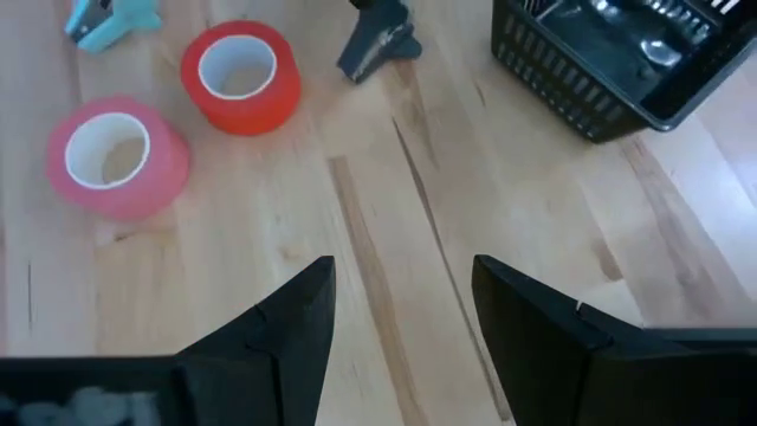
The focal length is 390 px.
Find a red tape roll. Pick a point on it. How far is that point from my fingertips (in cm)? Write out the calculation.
Where the fingertips would meet: at (413, 278), depth ≈ 10.9 cm
Red tape roll: at (240, 45), depth ≈ 21.9 cm
Forward = object depth − fingertip depth = 21.9 − 10.9 = 11.0 cm
Right of the fingertips ≈ -8.8 cm
Down from the fingertips ≈ -11.4 cm
Distance = √(forward² + right² + down²) = √(11.0² + (-8.8)² + (-11.4)²) = 18.1 cm
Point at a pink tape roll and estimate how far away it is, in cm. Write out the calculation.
Pixel: (114, 120)
Edges: (92, 210), (144, 105)
Size in the image = √((144 − 92)² + (210 − 105)²) = 117 px
True size ≈ 5.9 cm
Depth = focal length × true size / size in the image = 390 × 5.9 / 117 = 19.7 cm
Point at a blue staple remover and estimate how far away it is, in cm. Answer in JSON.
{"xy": [103, 18], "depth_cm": 22.9}
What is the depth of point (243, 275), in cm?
20.1
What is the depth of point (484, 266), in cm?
10.9
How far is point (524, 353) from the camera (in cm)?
8.5
